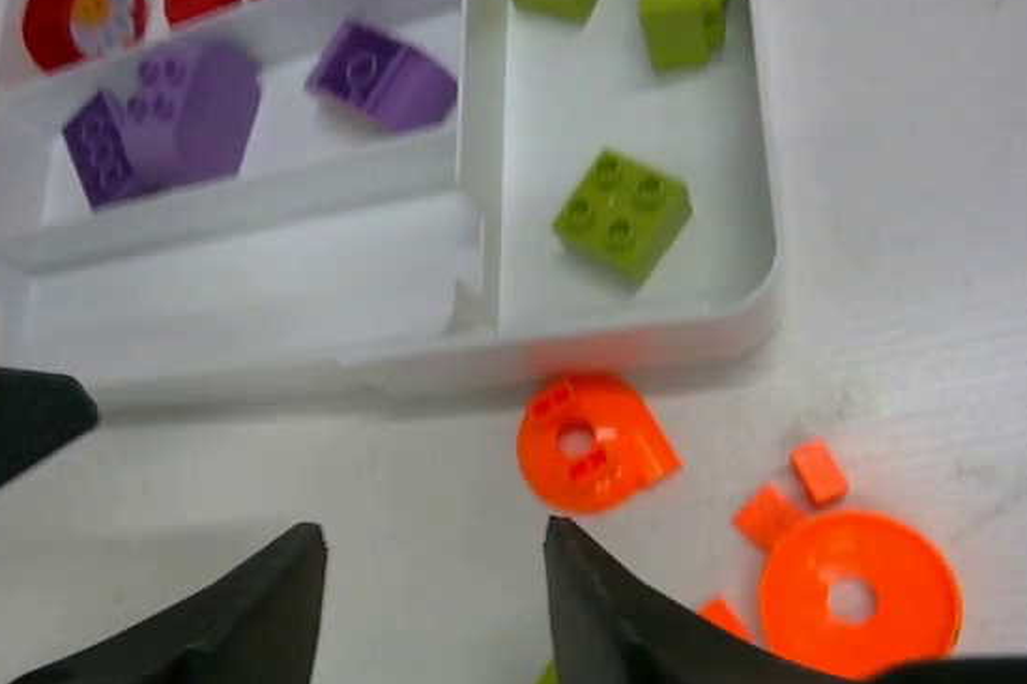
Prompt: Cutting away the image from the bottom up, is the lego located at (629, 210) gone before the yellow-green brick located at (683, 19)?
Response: Yes.

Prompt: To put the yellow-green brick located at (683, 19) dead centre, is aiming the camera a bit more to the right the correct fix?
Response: Yes.

